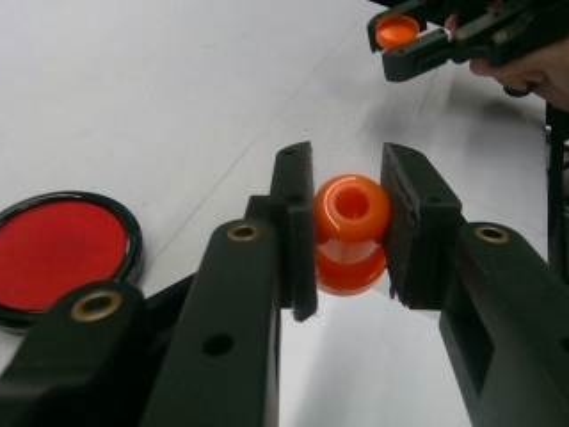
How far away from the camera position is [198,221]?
0.210 metres

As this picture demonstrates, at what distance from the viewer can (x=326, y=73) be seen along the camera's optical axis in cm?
31.6

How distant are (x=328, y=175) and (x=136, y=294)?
0.192 meters

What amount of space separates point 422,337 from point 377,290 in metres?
0.031

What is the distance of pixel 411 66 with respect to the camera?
229mm

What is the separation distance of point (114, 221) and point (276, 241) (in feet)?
0.458

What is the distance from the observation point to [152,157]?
23.4 centimetres

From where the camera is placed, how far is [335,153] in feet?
0.846

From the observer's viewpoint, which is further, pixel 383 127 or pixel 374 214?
pixel 383 127

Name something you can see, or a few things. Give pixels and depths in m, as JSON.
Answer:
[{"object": "orange spool", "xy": [351, 233], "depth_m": 0.095}]

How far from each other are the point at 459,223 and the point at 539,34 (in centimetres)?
20.3

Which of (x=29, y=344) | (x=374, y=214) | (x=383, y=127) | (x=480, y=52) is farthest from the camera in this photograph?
(x=383, y=127)

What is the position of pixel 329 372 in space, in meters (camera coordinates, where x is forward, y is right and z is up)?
(0.169, 0.020, -0.070)

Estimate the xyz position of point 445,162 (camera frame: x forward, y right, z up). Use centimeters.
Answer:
(26.7, 11.6, 3.6)

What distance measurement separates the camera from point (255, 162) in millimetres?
242

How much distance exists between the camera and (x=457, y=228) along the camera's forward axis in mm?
79

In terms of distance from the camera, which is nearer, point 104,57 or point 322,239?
point 322,239

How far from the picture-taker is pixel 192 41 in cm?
31.6
